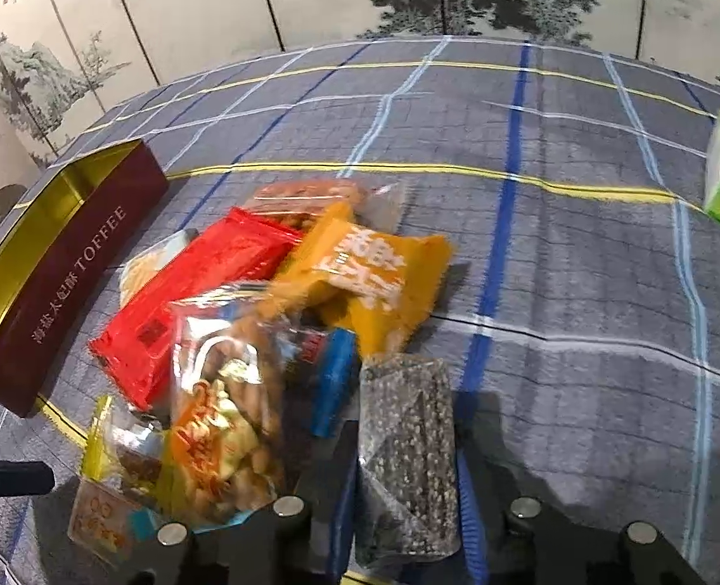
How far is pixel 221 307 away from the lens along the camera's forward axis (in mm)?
135

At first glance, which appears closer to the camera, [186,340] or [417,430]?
[417,430]

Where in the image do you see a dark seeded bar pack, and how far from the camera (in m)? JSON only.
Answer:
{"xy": [407, 449], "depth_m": 0.099}

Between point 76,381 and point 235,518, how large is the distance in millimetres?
158

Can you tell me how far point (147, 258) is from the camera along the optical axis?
21.8cm

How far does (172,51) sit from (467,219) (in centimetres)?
134.0

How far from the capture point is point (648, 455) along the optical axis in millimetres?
103

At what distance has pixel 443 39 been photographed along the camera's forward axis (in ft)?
1.42

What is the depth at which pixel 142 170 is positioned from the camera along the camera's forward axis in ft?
0.91

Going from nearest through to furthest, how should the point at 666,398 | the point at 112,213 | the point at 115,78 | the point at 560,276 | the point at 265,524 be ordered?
the point at 265,524 < the point at 666,398 < the point at 560,276 < the point at 112,213 < the point at 115,78

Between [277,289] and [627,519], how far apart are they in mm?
154

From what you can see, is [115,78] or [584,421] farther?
[115,78]

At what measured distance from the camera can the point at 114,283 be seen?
0.775ft

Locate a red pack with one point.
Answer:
(190, 296)

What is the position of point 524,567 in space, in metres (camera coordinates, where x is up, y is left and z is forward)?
(-0.053, -0.031, 0.057)

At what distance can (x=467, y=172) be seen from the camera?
0.22 meters

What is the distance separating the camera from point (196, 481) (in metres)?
0.12

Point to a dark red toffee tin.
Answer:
[57, 265]

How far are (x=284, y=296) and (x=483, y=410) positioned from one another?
0.280 ft

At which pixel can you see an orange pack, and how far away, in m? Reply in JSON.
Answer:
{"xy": [367, 272], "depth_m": 0.143}

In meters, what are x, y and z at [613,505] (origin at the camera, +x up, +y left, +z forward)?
(-0.071, -0.084, 0.096)

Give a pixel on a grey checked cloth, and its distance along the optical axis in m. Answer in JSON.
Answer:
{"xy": [603, 367], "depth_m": 0.129}
